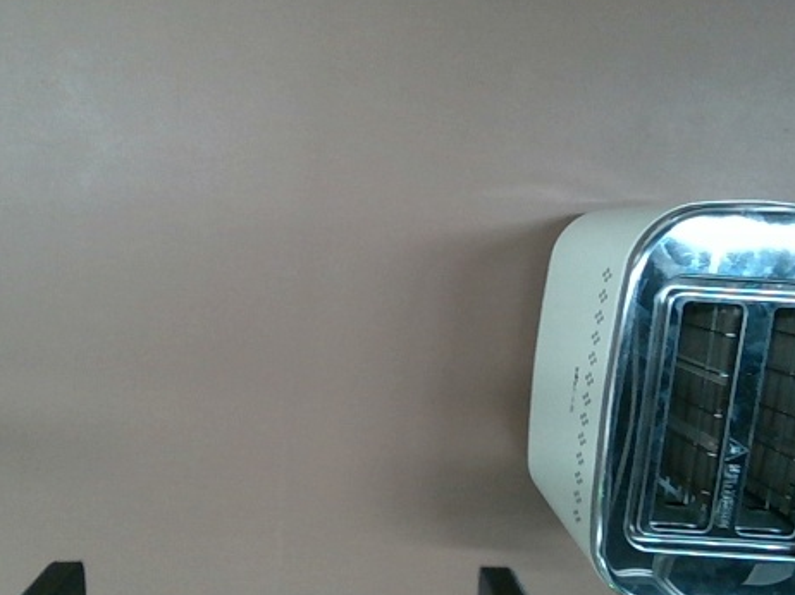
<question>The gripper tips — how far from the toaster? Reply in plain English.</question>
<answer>Right now, the toaster is 13.5in from the gripper tips.</answer>
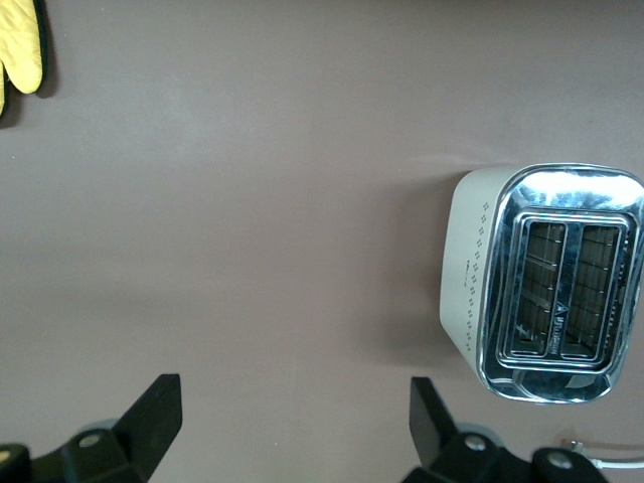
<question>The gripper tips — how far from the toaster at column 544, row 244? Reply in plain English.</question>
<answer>Right now, the toaster is 13.8in from the gripper tips.</answer>
